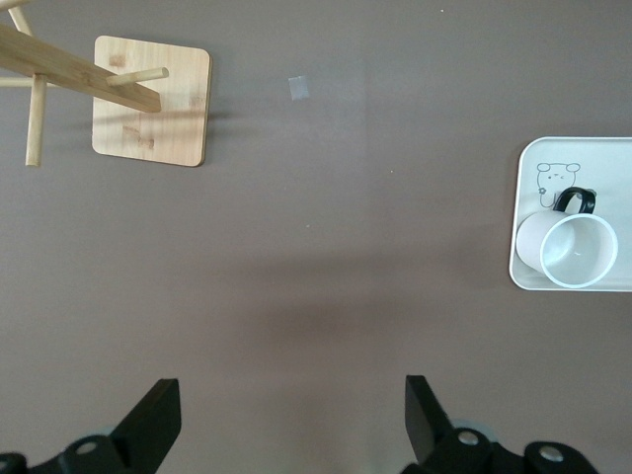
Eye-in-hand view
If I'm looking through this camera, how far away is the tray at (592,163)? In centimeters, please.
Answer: Maybe 53.4 cm.
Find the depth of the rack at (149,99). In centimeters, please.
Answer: I'd estimate 50.9 cm.
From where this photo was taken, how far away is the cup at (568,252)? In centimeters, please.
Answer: It's 55.9 cm away.
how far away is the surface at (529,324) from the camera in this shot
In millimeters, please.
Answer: I'd say 580 mm.
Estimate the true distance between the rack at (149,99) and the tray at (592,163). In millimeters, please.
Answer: I get 619 mm.
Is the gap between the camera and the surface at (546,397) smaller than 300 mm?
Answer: nope
